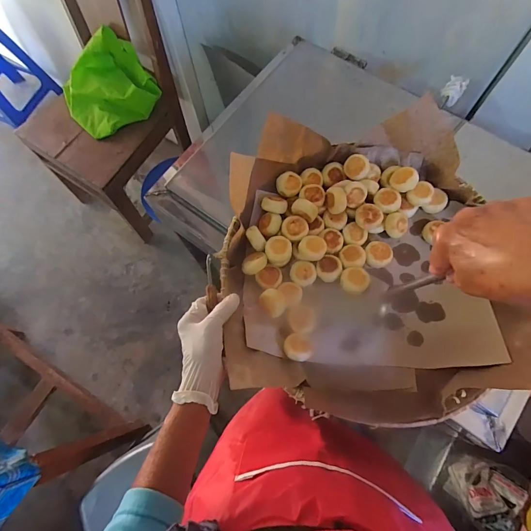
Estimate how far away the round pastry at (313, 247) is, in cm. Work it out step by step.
Endpoints: (297, 248), (326, 248)
Actual size ≈ 4.5 cm
Size in pixels = 326 − 297 = 29 px
Focal length ≈ 320 px
Distance from the camera = focal length × actual size / size in pixels = 320 × 4.5 / 29 = 49.7 cm
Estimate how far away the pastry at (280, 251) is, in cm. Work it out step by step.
Endpoints: (278, 235), (278, 267)
Actual size ≈ 4.9 cm
Size in pixels = 267 − 235 = 32 px
Distance from the camera = focal length × actual size / size in pixels = 320 × 4.9 / 32 = 49.0 cm
